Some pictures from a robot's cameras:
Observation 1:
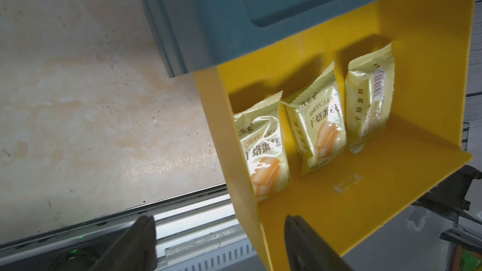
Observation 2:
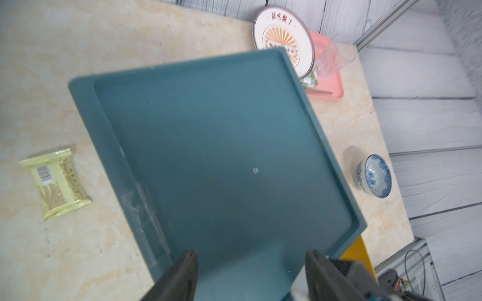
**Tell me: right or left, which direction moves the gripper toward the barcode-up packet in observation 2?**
left

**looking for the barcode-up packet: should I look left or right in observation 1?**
right

